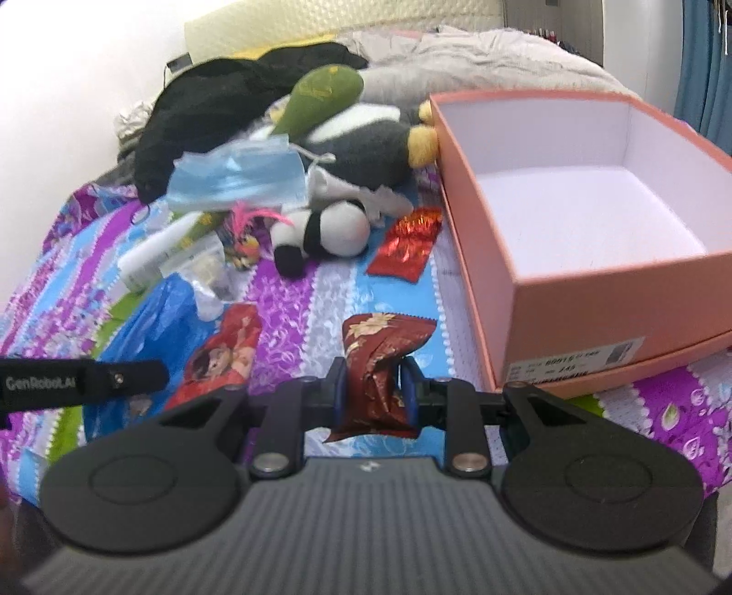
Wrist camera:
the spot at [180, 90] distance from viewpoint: 59.6 cm
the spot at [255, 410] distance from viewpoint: 8.3 cm
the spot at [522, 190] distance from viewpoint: 39.3 cm
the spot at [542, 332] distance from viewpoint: 14.8 cm
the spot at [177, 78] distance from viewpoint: 62.1 cm
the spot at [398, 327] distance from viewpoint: 14.2 cm
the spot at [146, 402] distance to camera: 15.8 cm
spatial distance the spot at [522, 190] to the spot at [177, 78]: 80.2 cm
